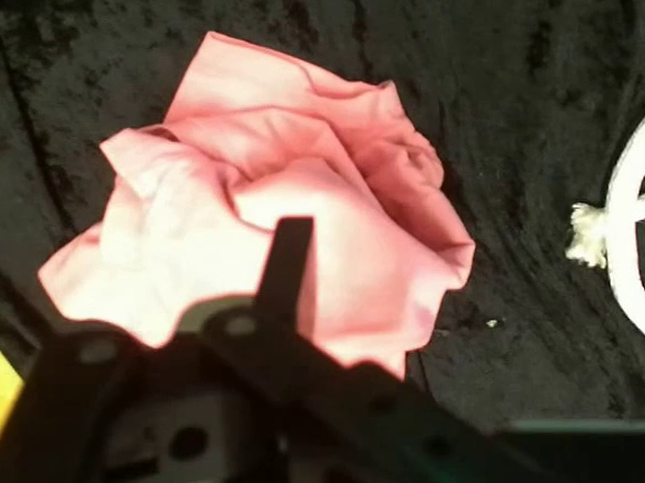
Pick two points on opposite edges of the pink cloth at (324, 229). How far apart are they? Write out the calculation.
Real size: about 16.2 cm
Opposite edges: (115, 170), (469, 271)
Apparent size = sqrt((469 - 115)^2 + (271 - 170)^2) = 368 px
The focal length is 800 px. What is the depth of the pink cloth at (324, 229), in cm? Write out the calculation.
Distance from the camera = focal length * real size / apparent size = 800 * 16.2 / 368 = 35.2 cm
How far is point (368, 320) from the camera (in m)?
0.325
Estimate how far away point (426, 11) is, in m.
0.371
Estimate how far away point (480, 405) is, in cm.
44.6
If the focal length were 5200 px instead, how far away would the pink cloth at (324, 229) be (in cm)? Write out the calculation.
Distance from the camera = focal length * real size / apparent size = 5200 * 16.2 / 368 = 228.9 cm
